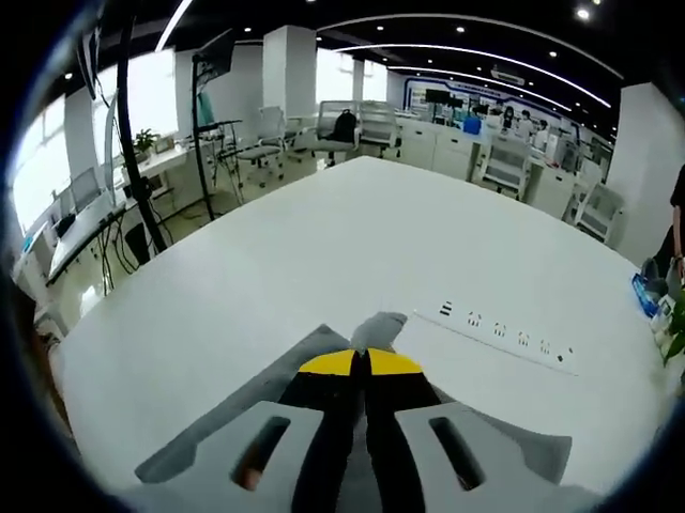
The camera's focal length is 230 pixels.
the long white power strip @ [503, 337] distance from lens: 9.4 in
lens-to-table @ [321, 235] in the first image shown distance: 16.0 in
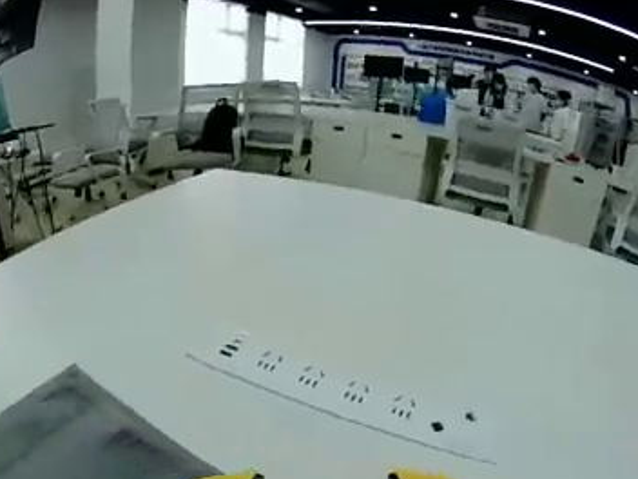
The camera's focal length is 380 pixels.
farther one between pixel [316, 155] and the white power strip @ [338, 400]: pixel [316, 155]
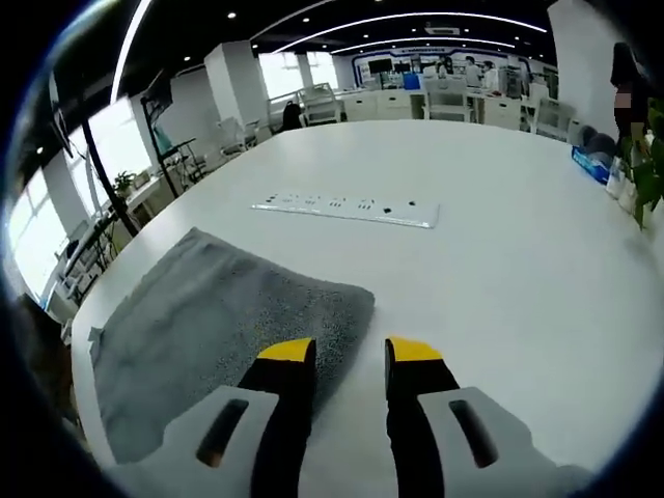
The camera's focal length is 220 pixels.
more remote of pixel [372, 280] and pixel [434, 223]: pixel [434, 223]
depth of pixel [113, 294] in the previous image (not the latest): 16.8 in
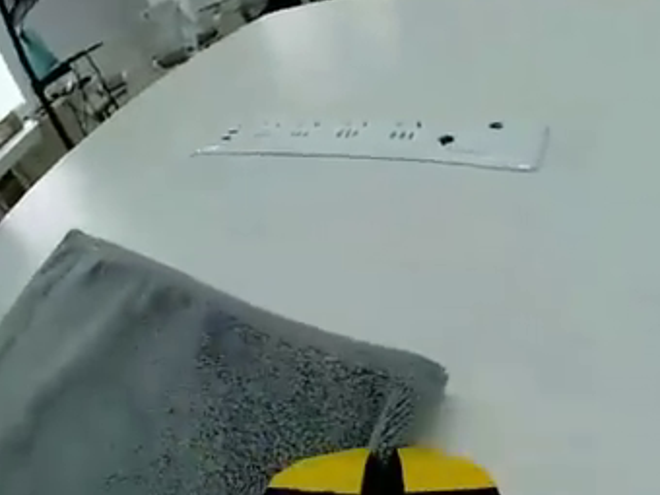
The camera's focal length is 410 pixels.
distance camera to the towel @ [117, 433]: 6.0 in
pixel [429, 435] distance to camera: 5.0 in
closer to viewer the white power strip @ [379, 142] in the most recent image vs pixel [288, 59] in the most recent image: the white power strip @ [379, 142] in the most recent image
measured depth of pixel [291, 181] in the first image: 98.3 in
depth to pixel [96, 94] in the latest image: 77.7 in
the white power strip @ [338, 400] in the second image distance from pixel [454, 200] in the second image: 88.1 in
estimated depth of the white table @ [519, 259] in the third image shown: 6.6 in
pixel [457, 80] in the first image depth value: 174.6 in
